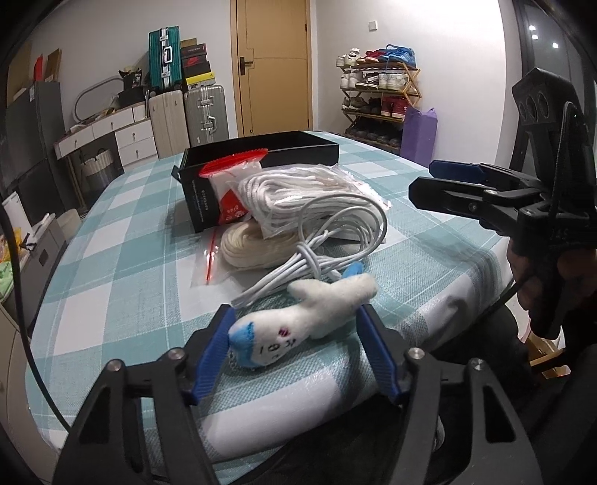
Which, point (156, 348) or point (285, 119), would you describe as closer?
point (156, 348)

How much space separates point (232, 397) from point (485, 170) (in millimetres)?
253

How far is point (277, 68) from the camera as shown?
1.932 metres

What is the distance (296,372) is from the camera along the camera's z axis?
0.374 ft

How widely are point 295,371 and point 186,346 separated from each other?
0.212 ft

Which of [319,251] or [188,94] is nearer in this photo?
[319,251]

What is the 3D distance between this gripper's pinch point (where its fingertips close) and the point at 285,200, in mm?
66

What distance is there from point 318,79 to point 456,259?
2795mm

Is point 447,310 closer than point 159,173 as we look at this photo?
Yes

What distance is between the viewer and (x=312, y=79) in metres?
2.154

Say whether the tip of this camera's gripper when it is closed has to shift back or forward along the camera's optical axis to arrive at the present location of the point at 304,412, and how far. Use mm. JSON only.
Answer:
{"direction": "back", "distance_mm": 33}

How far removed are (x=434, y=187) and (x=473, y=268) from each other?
12.1cm

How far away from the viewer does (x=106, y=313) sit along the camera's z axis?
0.463 feet

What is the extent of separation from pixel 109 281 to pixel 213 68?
2.442 m

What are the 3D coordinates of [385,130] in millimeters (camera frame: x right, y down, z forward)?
(677, -906, 1505)

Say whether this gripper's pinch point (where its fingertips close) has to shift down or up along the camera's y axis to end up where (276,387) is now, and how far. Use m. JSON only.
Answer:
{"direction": "down", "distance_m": 0.040}

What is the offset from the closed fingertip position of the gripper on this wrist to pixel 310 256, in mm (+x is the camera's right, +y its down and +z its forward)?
(8, -30, 13)

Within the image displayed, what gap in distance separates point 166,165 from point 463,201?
59.2 cm

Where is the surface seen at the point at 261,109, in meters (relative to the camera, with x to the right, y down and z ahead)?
(-0.390, -1.525, 2.165)

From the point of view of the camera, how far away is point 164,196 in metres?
0.320

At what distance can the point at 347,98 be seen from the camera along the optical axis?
161.6cm

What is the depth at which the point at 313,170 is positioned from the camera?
18.5cm

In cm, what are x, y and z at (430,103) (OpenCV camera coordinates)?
(94.1, -102.3, 118.3)

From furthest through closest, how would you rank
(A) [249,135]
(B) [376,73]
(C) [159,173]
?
1. (A) [249,135]
2. (B) [376,73]
3. (C) [159,173]

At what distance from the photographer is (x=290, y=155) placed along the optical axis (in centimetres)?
22.3

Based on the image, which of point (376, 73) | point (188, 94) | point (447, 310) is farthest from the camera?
point (188, 94)

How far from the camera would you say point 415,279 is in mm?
171
